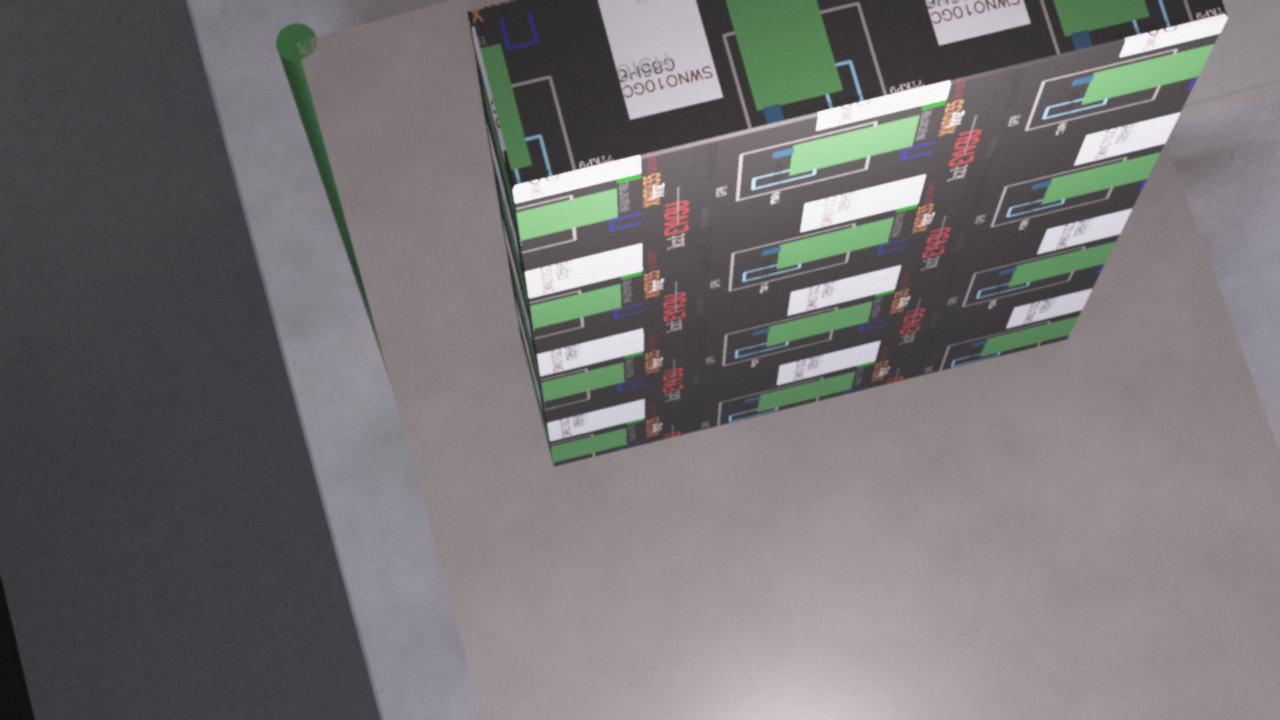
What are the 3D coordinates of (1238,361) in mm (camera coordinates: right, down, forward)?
(224, 1, 1046)

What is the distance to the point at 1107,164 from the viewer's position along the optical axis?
2.797 feet

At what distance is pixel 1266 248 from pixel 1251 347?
6.3cm

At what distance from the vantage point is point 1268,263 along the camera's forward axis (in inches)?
64.84

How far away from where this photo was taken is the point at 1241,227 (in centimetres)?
155.3

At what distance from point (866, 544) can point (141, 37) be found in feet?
5.347

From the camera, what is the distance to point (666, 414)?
1004mm

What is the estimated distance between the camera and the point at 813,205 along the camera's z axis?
818 millimetres

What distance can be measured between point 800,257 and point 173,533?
160.8 centimetres

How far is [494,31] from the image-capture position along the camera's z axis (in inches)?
29.66

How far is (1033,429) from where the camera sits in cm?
103.9

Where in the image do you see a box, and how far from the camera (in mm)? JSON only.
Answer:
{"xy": [809, 190], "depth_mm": 804}

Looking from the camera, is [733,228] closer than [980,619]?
Yes

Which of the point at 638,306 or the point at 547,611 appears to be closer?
the point at 638,306

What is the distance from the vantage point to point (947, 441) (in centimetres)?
103.8

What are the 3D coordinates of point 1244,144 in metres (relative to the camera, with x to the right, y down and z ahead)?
(0.304, -0.108, 1.403)

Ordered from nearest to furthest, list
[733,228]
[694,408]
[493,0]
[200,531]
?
1. [733,228]
2. [694,408]
3. [493,0]
4. [200,531]

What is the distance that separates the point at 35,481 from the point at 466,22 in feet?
4.660
